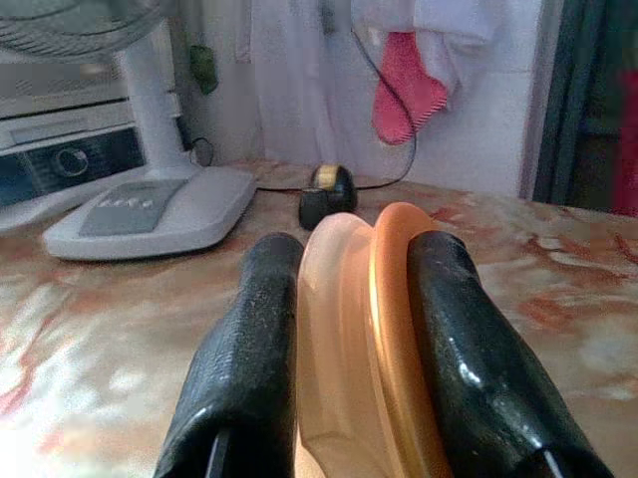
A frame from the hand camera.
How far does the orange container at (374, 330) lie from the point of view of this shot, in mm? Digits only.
74
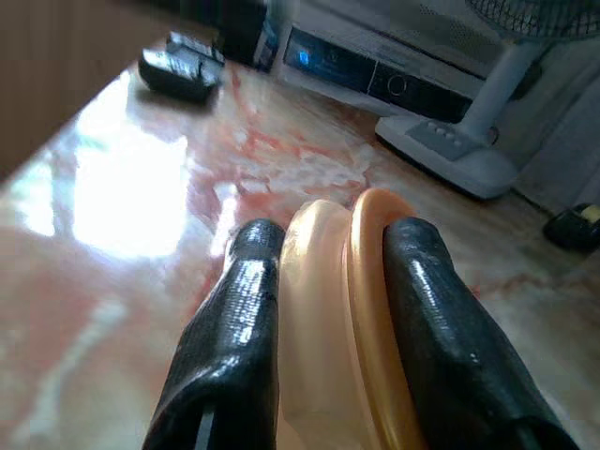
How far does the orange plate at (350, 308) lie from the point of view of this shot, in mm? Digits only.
79
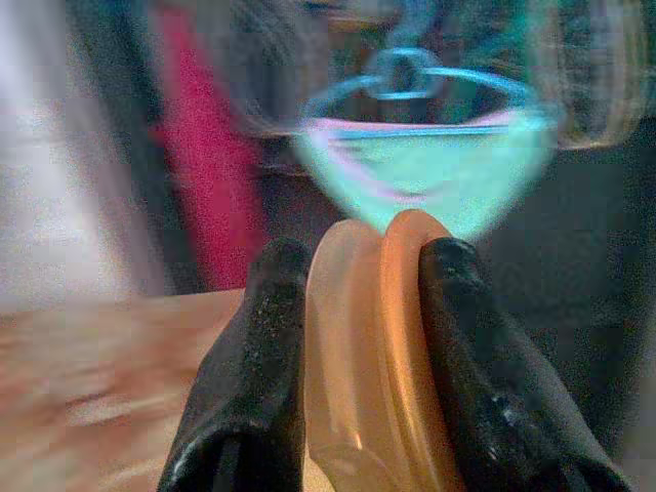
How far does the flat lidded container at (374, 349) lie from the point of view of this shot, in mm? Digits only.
75
